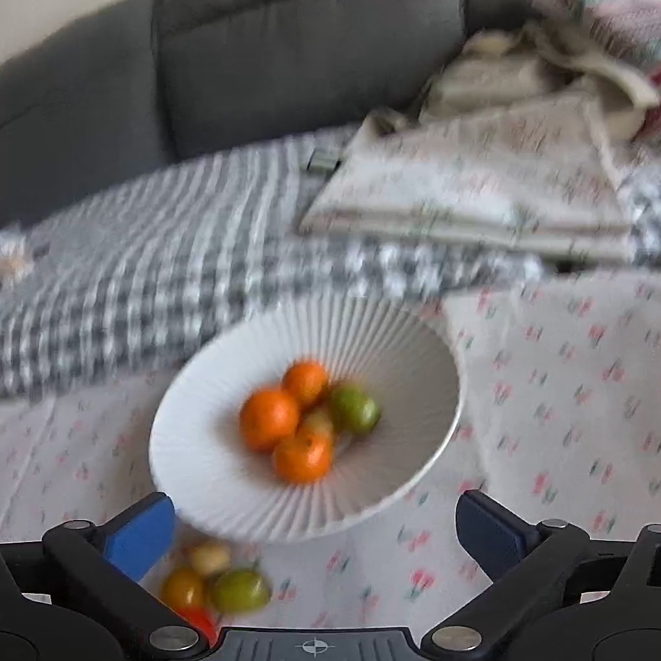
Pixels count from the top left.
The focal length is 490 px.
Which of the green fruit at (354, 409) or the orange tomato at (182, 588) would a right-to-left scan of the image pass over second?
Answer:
the orange tomato
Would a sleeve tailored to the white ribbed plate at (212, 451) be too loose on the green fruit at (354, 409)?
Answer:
yes
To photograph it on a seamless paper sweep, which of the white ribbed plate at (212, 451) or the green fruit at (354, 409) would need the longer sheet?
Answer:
the white ribbed plate
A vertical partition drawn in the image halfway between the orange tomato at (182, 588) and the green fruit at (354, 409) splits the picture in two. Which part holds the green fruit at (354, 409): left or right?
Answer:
right
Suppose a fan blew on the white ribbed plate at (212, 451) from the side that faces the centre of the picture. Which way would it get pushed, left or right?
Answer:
left
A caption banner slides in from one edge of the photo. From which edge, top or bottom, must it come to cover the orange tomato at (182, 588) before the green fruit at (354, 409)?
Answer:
bottom
